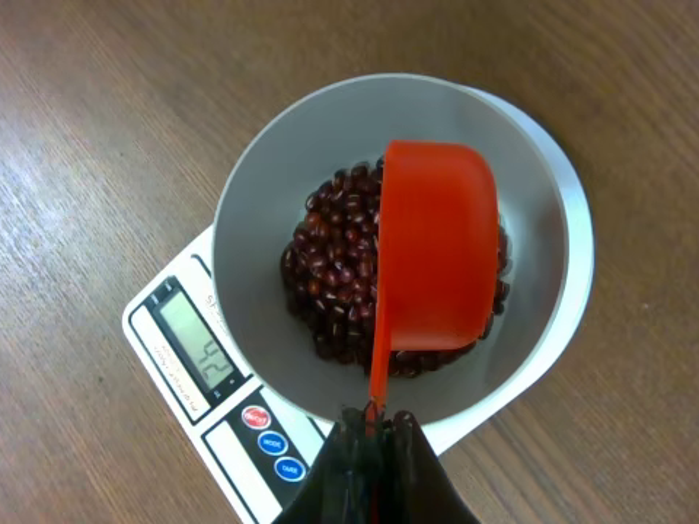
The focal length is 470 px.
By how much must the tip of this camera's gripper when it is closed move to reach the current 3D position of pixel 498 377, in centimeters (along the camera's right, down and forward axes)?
(4.1, 0.2, 5.3)

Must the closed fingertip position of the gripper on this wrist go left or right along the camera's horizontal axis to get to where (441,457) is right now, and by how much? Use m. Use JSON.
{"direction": "right", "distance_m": 0.038}

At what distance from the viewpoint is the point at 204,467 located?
0.832 ft

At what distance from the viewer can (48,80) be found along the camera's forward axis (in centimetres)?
30.9

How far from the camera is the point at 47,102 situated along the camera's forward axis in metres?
0.31

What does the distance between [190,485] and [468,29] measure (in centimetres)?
28.3

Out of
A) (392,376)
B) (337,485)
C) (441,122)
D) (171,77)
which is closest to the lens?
(337,485)

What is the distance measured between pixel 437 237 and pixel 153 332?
190 millimetres

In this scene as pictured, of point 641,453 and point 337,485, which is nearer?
point 337,485

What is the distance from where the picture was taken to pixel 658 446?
0.661 ft

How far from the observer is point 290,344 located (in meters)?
0.18

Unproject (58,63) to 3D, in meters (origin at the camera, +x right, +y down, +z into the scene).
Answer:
(-0.182, -0.125, 0.309)

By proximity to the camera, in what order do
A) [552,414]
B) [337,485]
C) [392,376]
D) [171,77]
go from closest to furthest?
[337,485], [392,376], [552,414], [171,77]

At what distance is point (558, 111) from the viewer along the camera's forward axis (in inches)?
9.05

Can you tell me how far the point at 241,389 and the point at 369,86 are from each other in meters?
0.15

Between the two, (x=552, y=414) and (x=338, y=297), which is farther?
(x=552, y=414)

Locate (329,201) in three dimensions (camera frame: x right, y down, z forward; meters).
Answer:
(-0.008, -0.025, 0.198)

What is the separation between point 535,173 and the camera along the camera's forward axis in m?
0.15

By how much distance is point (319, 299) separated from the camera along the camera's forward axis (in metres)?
0.19

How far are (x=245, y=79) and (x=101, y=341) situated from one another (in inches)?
6.70

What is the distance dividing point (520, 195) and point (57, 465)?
0.28m

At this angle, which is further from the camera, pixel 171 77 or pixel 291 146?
pixel 171 77

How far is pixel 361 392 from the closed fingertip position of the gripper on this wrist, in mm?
86

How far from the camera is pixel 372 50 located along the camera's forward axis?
0.26m

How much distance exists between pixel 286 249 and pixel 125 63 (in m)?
0.19

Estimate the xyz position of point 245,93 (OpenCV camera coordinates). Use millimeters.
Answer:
(-59, -96, 274)

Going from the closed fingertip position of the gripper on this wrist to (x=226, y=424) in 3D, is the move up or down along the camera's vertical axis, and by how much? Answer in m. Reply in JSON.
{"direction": "down", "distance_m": 0.045}
